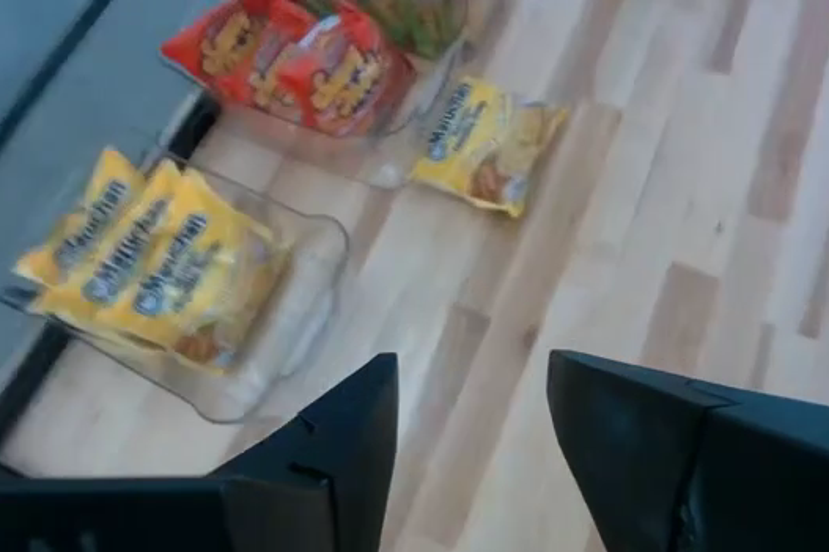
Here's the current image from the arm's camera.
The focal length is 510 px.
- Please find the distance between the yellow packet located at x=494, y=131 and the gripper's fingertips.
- ~40.9 centimetres
